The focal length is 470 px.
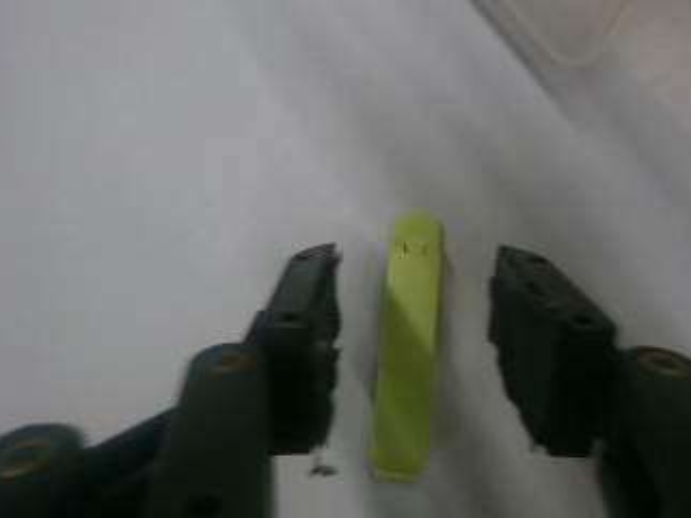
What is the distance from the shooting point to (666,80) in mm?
134

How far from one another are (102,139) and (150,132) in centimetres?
1.5

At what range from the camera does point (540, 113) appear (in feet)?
0.443

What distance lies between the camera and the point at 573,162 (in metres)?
0.131

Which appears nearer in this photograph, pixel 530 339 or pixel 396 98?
pixel 530 339

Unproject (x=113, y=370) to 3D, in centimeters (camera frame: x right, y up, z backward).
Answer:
(-6.2, -3.0, -12.9)

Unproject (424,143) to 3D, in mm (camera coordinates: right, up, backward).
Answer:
(23, 34, -136)

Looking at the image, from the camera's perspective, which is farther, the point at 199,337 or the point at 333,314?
the point at 199,337

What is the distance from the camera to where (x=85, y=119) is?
14.7 centimetres

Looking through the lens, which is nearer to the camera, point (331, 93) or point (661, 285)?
point (661, 285)

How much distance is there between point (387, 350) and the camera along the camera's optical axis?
11.5cm

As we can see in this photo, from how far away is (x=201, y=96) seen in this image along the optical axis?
0.145 m

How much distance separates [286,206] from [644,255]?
0.328ft

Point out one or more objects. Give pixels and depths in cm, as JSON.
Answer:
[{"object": "thin green strip", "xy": [409, 348], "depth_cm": 11.5}]

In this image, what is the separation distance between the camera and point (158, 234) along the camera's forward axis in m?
0.137

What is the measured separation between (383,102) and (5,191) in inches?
4.55

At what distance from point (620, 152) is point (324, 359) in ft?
0.353

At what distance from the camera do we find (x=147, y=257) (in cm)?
13.5
